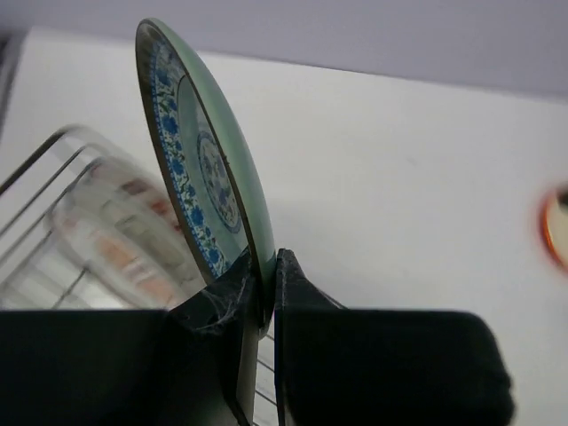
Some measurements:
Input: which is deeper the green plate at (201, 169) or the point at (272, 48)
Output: point at (272, 48)
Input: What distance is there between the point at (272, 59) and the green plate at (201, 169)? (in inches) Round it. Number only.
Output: 15
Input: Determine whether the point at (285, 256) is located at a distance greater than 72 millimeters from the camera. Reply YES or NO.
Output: YES.
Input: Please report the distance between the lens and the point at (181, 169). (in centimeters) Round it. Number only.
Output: 23
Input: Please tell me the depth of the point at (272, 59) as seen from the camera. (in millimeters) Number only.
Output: 532
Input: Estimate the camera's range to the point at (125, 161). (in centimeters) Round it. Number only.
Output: 47
